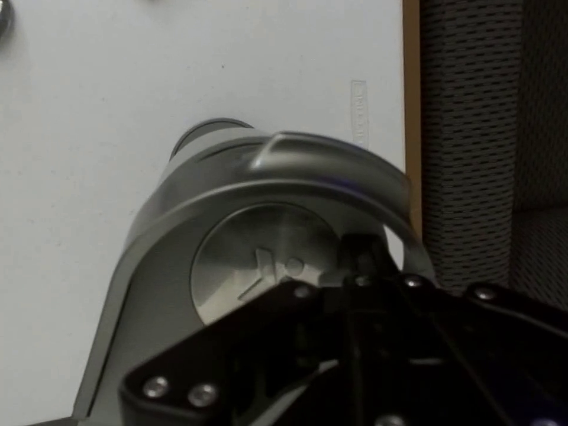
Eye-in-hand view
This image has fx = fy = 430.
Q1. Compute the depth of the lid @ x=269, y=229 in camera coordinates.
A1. Estimated at 18.2cm.

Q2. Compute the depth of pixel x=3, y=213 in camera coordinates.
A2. Estimated at 45.2cm.

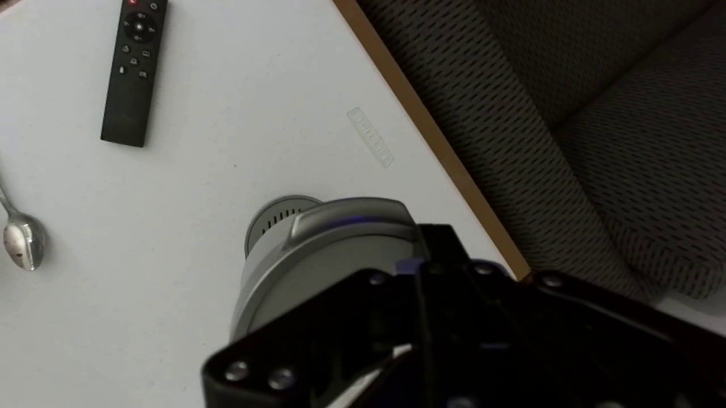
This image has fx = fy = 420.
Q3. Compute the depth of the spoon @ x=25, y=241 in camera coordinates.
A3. Estimated at 40.4cm.

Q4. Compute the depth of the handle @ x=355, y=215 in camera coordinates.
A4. Estimated at 17.9cm.

